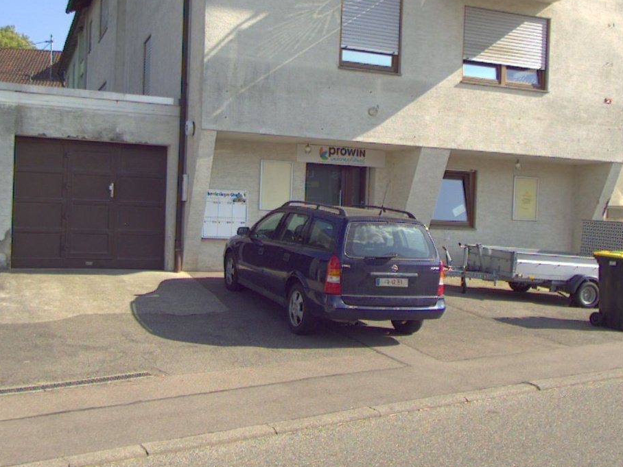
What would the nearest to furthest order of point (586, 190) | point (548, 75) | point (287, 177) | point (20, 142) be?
point (20, 142) → point (287, 177) → point (548, 75) → point (586, 190)

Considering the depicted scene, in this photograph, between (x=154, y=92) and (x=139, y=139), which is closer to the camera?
(x=139, y=139)

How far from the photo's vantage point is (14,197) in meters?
10.7

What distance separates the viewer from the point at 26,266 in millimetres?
10313

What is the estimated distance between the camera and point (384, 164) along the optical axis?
43.8 ft

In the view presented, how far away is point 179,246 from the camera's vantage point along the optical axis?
1156 cm

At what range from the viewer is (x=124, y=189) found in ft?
37.6

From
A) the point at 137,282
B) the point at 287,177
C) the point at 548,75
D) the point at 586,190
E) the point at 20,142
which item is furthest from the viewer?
the point at 586,190

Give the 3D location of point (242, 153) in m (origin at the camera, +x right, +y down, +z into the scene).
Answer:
(-1.27, -1.39, 12.08)

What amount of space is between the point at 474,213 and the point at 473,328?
5.70 m

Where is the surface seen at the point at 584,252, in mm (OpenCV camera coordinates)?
(4831, 317, 12788)

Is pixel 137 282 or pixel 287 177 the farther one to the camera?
pixel 287 177

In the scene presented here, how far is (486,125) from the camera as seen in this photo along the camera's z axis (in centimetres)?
1311

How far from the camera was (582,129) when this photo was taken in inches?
553

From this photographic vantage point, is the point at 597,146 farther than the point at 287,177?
Yes

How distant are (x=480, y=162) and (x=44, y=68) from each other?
35859mm

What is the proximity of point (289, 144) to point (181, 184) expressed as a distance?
7.40 feet

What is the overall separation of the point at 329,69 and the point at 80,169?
457 centimetres

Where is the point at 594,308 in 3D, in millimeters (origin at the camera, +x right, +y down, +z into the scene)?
(4098, 1061, 10492)

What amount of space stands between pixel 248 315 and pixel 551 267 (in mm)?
6427

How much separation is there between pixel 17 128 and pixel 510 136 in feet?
29.5

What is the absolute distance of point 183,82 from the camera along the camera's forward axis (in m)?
11.5

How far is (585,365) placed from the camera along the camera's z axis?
7447mm
